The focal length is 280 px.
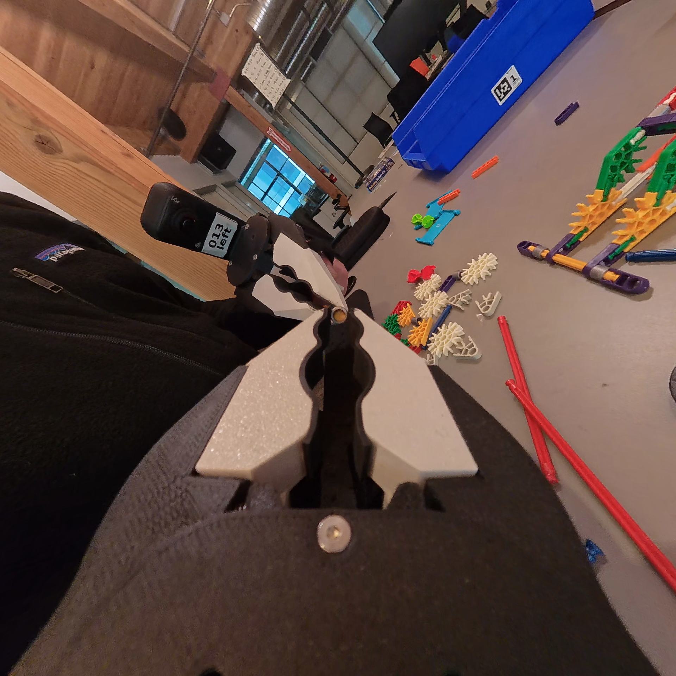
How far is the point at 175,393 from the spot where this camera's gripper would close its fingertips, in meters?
0.18

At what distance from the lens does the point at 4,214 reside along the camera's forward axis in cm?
29.1

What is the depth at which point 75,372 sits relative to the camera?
21.4 centimetres

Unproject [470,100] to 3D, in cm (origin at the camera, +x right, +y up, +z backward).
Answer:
(21.5, 38.5, -46.1)

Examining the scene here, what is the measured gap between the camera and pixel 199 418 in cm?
7.5

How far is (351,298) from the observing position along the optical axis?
505 millimetres

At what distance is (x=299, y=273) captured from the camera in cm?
22.8

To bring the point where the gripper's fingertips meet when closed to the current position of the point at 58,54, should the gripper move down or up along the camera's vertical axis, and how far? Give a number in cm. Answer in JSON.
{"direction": "up", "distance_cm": 246.1}

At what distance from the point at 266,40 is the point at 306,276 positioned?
538.5 cm

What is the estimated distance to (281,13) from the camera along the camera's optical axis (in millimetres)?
3649

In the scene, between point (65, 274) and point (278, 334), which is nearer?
point (65, 274)

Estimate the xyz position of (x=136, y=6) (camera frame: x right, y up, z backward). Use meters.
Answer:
(-2.012, 3.312, -2.831)

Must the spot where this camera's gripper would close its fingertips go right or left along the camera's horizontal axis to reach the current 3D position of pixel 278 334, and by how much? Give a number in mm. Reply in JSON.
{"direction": "left", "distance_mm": 96}

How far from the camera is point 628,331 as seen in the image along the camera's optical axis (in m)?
0.16

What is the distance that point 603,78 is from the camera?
1.043 ft

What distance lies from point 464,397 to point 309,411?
1.78 inches

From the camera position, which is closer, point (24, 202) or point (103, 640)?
point (103, 640)

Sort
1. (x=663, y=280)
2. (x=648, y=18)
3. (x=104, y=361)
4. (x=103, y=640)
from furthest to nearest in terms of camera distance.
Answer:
1. (x=648, y=18)
2. (x=104, y=361)
3. (x=663, y=280)
4. (x=103, y=640)

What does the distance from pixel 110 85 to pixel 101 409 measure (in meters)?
4.68

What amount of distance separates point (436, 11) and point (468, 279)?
21.913 feet

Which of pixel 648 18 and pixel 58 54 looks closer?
pixel 648 18

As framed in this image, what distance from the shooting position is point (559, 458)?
156 millimetres

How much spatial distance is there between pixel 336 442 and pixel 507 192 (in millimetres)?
354

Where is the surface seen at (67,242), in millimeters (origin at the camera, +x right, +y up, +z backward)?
(-301, 107, -315)

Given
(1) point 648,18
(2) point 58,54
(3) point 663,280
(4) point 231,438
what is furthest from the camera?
(2) point 58,54

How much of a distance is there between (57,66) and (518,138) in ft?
13.41

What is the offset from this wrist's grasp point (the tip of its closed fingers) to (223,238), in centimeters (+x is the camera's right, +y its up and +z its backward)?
(-11.2, 8.3, -12.5)
